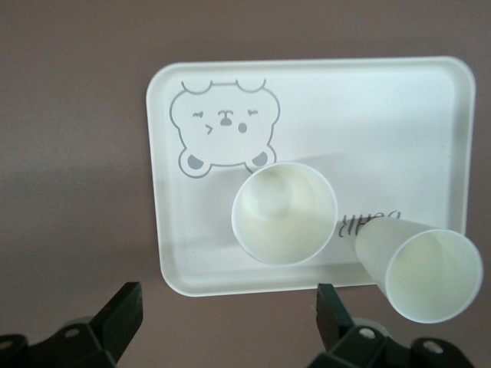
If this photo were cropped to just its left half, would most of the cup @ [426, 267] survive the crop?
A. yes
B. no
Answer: B
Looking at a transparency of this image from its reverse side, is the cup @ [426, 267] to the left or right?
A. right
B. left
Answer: B
